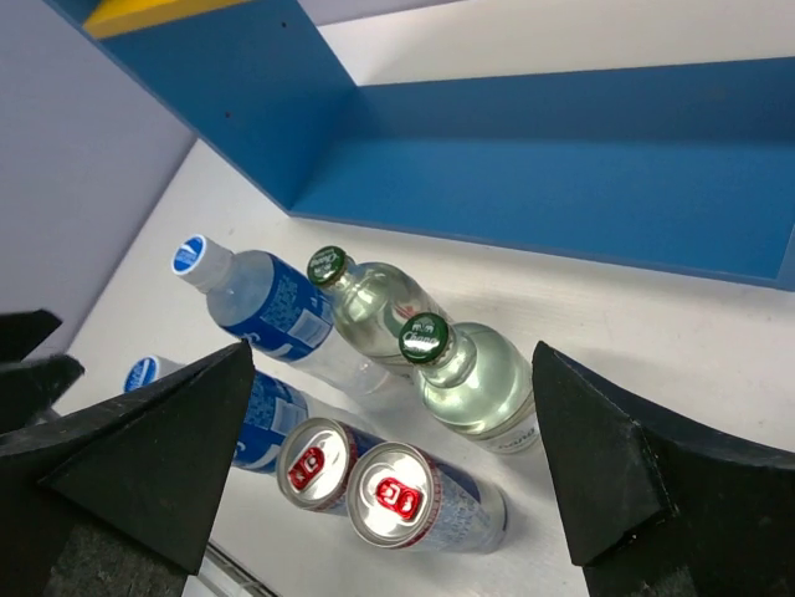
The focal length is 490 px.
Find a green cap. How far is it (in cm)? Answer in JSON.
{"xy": [426, 332], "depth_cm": 24.0}
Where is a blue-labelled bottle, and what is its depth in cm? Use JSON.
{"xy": [280, 407], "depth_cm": 31.9}
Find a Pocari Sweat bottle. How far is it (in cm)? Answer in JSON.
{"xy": [263, 301], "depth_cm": 31.8}
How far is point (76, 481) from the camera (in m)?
0.072
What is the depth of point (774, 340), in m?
0.315
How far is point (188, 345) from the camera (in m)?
0.592
